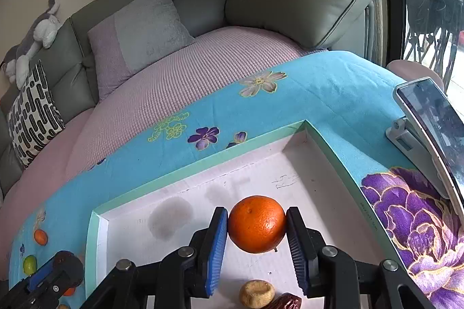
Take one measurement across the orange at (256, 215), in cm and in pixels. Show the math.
Physical size ≈ 3.3 cm
Opposite edges: (256, 195), (256, 253)
Apparent size = 253 - 195 = 58 px
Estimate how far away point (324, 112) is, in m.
0.253
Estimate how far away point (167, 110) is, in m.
0.391
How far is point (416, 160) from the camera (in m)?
0.172
